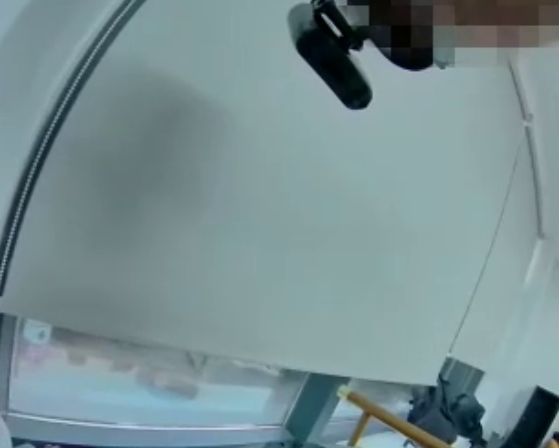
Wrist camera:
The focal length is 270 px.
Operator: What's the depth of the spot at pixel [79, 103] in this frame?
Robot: ~35.3 centimetres
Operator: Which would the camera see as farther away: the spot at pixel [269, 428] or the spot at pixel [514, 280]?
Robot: The spot at pixel [514, 280]
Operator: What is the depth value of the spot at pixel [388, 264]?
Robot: ~76.6 centimetres
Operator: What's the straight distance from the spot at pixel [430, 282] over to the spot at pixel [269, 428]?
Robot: ~80.1 centimetres
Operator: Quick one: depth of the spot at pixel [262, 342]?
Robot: ~53.8 centimetres
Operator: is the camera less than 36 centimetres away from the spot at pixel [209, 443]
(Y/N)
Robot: N
